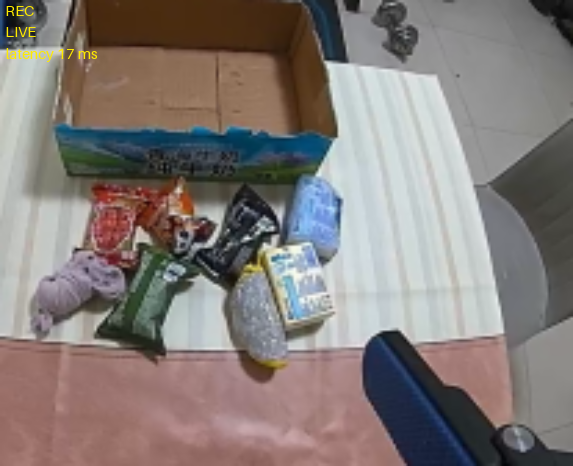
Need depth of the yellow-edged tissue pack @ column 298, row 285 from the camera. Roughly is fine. ~54 centimeters
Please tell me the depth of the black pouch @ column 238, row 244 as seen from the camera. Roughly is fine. ~56 centimeters
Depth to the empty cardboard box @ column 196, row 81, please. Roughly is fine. ~67 centimeters
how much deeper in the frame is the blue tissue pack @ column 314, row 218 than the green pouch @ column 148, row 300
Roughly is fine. ~10 centimeters
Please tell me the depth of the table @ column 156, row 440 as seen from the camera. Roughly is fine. ~47 centimeters
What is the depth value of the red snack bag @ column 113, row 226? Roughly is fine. ~52 centimeters
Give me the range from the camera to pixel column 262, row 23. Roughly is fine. ~67 centimeters
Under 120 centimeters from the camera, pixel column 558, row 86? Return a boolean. false
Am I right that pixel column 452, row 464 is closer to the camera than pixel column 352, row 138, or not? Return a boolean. true
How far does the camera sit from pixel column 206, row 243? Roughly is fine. ~57 centimeters
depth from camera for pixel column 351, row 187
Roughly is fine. ~66 centimeters
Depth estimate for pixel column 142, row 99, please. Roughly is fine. ~63 centimeters
